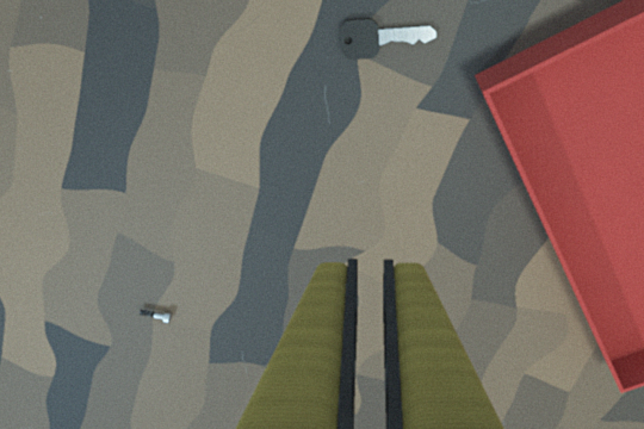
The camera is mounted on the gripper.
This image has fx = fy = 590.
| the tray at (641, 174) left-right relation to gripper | right |
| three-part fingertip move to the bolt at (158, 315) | 136 mm left; 184 mm down; 223 mm forward |
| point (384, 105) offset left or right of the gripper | 7 mm right |
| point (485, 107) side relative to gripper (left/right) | right |
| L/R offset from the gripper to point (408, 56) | 19 mm right |
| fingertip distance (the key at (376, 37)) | 222 mm |
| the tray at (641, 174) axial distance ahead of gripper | 220 mm |
